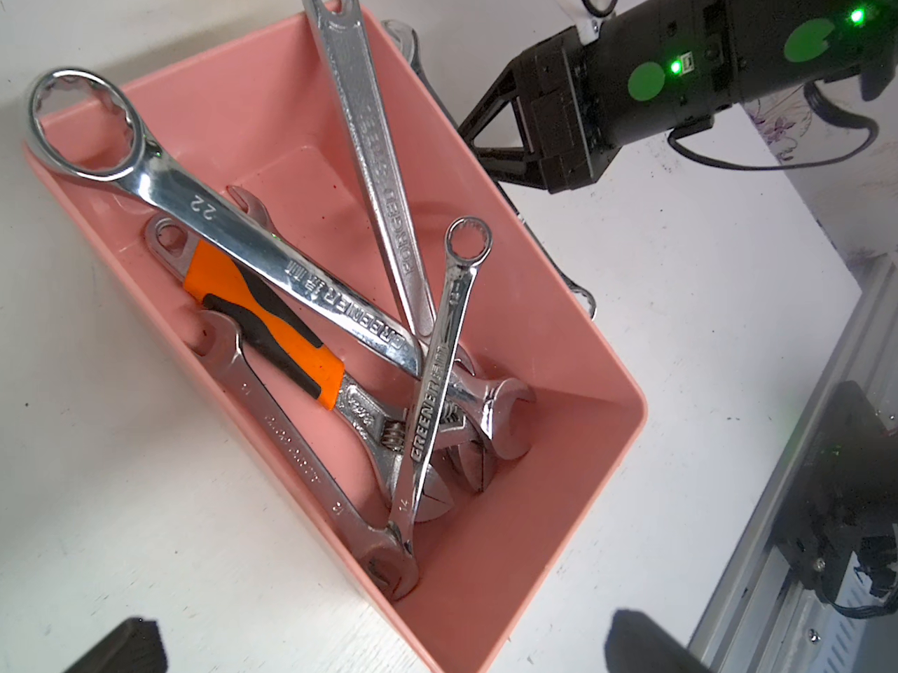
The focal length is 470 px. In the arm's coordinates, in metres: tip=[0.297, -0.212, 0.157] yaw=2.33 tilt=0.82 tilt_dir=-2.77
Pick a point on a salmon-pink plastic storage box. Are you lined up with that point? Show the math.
Salmon-pink plastic storage box: at (239, 110)
Where the gripper would land if it went straight down: (275, 563)
Gap right in the picture ≈ -0.036 m
Gap up in the picture ≈ 0.194 m
Picture right, in the arm's axes = (cos(yaw), sin(yaw)) = (cos(2.33), sin(2.33)) = (-0.688, 0.725)
Picture up, in the arm's axes = (-sin(yaw), cos(yaw)) = (-0.725, -0.688)
Move = gap right × picture right + gap up × picture up = -0.036 × (-0.688, 0.725) + 0.194 × (-0.725, -0.688) = (-0.116, -0.160) m
New position = tip + move = (0.297, -0.212) + (-0.116, -0.160) = (0.181, -0.372) m
Length of the move = √((-0.116)² + (-0.160)²) = 0.198 m
Lined up (within 0.02 m)? 0.198 ≥ 0.02, so no
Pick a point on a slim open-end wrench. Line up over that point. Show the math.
Slim open-end wrench: at (389, 563)
Where the gripper would land if it went straight down: (275, 563)
Gap right in the picture ≈ 0.055 m
Gap up in the picture ≈ -0.001 m
Picture right, in the arm's axes = (cos(yaw), sin(yaw)) = (cos(2.33), sin(2.33)) = (-0.688, 0.725)
Picture up, in the arm's axes = (-sin(yaw), cos(yaw)) = (-0.725, -0.688)
Move = gap right × picture right + gap up × picture up = 0.055 × (-0.688, 0.725) + (-0.001) × (-0.725, -0.688) = (-0.037, 0.041) m
New position = tip + move = (0.297, -0.212) + (-0.037, 0.041) = (0.260, -0.171) m
Length of the move = √((-0.037)² + 0.041²) = 0.055 m
Already lined up (within 0.02 m)? 0.055 ≥ 0.02, so no
